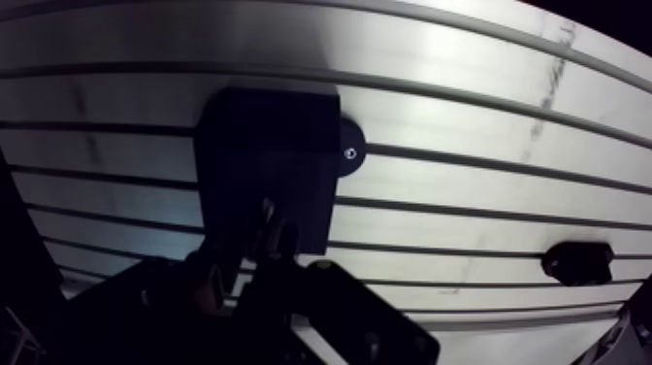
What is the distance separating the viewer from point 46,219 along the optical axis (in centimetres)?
31.6

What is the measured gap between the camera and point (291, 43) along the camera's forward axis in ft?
0.693

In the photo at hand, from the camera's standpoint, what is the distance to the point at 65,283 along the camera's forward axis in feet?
1.254

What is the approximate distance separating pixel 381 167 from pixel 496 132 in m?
0.089

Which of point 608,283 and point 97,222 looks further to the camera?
point 608,283

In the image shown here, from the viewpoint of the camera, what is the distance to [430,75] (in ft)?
0.726

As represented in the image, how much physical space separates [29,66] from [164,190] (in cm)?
15.8

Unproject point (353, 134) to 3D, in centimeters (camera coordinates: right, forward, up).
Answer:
(2.1, 24.5, 3.8)

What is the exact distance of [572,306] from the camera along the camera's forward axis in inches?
16.00

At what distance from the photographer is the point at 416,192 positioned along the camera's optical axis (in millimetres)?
283

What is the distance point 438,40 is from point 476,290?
0.895 ft

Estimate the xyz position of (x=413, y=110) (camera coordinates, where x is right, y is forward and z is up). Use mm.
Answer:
(61, 239, 55)

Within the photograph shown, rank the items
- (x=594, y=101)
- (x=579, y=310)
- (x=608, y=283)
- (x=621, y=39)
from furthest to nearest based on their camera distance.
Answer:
1. (x=579, y=310)
2. (x=608, y=283)
3. (x=594, y=101)
4. (x=621, y=39)

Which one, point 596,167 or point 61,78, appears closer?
point 61,78

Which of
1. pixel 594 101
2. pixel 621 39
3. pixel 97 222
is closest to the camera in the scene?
pixel 621 39

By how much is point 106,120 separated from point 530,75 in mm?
308

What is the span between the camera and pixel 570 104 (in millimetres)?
226

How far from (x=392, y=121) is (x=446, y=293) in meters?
0.216

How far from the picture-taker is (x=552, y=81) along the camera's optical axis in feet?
0.710

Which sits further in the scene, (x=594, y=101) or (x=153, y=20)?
(x=594, y=101)

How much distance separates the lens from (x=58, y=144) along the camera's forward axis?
257mm

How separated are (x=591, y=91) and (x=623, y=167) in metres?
0.099

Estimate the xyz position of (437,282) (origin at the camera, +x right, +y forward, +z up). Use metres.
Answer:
(0.118, 0.362, -0.093)
